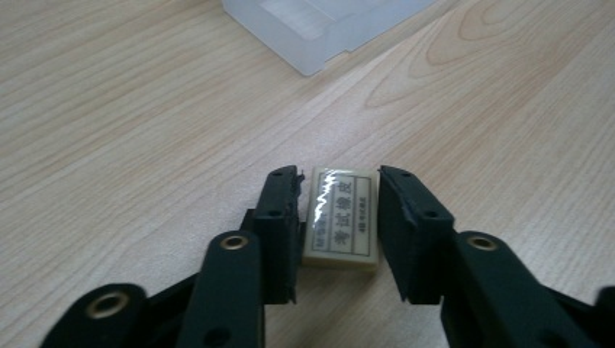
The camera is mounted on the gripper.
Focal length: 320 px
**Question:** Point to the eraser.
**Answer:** (343, 218)

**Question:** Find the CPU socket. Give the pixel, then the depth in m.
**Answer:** not in the image

